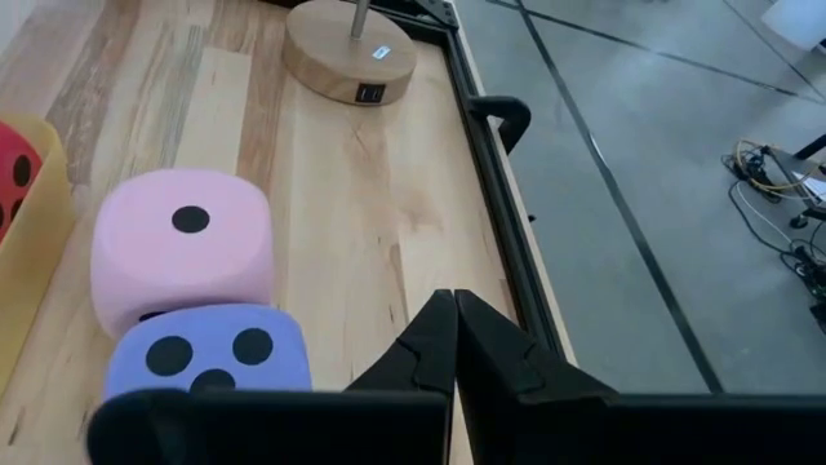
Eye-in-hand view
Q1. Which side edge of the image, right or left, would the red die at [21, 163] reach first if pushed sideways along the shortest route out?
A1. left

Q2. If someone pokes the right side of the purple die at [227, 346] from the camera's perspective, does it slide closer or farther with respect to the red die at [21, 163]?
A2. closer

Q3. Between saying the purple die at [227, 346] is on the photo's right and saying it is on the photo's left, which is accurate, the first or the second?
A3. the second

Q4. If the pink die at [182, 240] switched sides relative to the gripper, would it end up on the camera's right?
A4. yes

